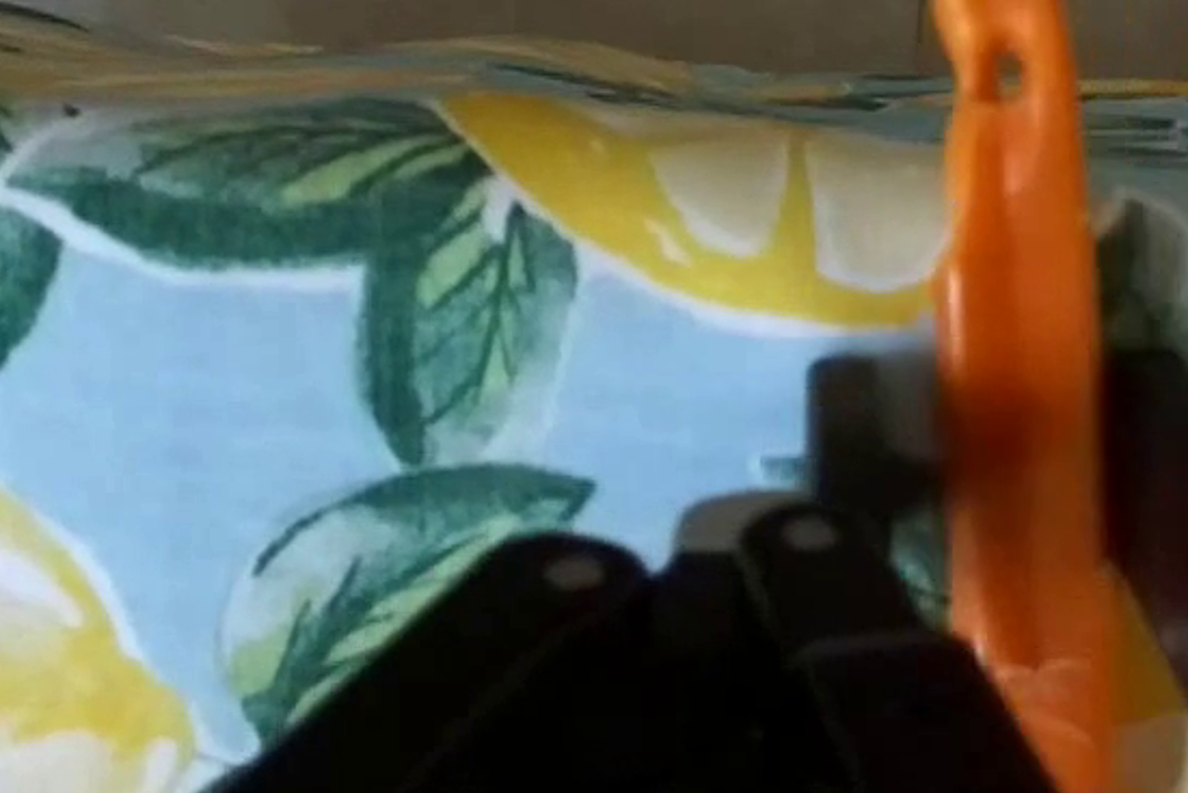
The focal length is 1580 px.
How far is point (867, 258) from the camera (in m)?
0.17
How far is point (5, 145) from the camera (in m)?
0.17
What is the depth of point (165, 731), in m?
0.17
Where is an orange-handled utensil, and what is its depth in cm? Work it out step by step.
Position in the image: (1014, 286)
Endpoints: (943, 385), (1098, 374)
Span in pixels = sqrt((1098 - 943)^2 + (385 - 374)^2) = 155 px
True span: about 1.6 cm
Depth = focal length * true span / span in pixels = 1580 * 1.6 / 155 = 16.3 cm
